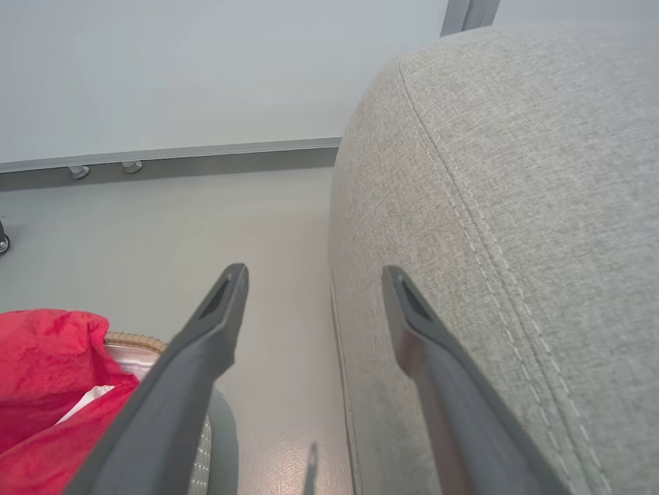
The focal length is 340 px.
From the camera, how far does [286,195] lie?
0.62 metres

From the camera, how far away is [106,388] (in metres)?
0.29

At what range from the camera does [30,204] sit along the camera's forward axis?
595 mm

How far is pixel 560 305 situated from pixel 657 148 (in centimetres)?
8.7

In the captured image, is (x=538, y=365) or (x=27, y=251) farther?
(x=27, y=251)

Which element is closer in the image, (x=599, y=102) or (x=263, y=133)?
(x=599, y=102)

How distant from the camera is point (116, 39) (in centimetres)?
43.5

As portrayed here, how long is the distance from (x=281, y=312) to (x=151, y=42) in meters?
0.42

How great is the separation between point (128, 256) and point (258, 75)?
14.07 inches

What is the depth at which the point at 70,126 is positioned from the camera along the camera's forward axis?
0.52 meters

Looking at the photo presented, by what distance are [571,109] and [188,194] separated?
1.951ft

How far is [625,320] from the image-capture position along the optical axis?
4.38 inches

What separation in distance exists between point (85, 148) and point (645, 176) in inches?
27.98

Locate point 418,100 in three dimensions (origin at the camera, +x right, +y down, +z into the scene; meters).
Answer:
(0.055, -0.092, 0.214)

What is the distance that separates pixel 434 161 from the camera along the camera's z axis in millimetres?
182

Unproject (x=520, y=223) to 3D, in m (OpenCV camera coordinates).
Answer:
(0.078, -0.010, 0.142)

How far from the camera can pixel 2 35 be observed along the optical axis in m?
0.40

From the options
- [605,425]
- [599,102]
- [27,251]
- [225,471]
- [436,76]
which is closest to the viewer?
[605,425]

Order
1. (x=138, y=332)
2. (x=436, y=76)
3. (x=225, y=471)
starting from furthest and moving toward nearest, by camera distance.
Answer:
(x=138, y=332), (x=225, y=471), (x=436, y=76)

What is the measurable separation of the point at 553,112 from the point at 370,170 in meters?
0.10

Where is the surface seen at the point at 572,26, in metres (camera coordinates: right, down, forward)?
(0.164, -0.149, 0.231)

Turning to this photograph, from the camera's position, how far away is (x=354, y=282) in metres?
0.23

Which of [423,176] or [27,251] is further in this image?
[27,251]
